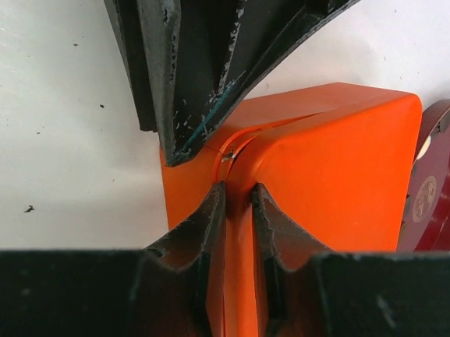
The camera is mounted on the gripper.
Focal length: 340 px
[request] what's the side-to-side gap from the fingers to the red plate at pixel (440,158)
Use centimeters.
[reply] right: 27.9 centimeters
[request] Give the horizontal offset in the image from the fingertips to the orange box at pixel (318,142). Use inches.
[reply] right: 1.6 inches
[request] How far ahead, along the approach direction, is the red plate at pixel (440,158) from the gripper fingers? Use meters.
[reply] 0.209 meters
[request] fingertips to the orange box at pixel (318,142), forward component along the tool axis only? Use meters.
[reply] 0.029 meters
